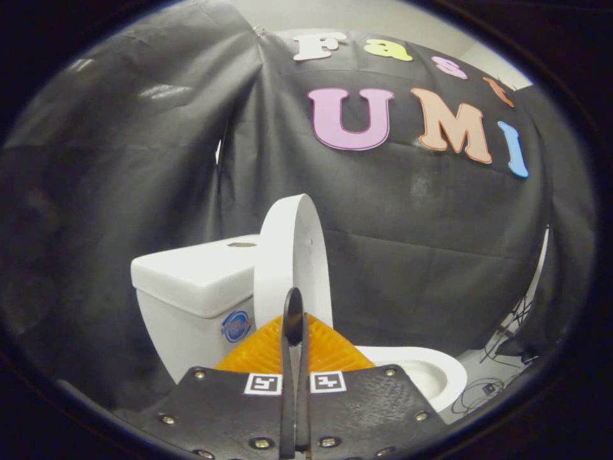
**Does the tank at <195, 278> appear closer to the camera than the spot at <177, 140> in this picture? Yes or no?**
Yes

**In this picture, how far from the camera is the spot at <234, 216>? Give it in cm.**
62.8

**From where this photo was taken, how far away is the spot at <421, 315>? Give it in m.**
0.660

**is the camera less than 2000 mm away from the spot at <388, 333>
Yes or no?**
Yes

